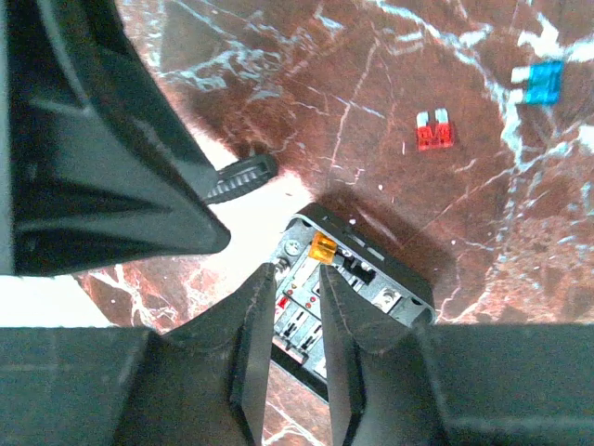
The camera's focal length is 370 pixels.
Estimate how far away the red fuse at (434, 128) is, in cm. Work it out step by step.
True span: about 1.7 cm
Opposite edges: (416, 132), (451, 126)
Span in the image = sqrt((451 - 416)^2 + (132 - 126)^2) = 36 px
Depth = focal length * true span / span in the image = 370 * 1.7 / 36 = 17.5 cm
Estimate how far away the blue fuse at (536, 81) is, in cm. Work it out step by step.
True span: about 1.7 cm
Opposite edges: (536, 64), (536, 103)
Span in the image = 103 - 64 = 39 px
Depth = focal length * true span / span in the image = 370 * 1.7 / 39 = 16.1 cm
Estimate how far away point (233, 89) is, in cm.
20.9
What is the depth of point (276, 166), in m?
0.203
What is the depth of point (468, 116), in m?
0.177
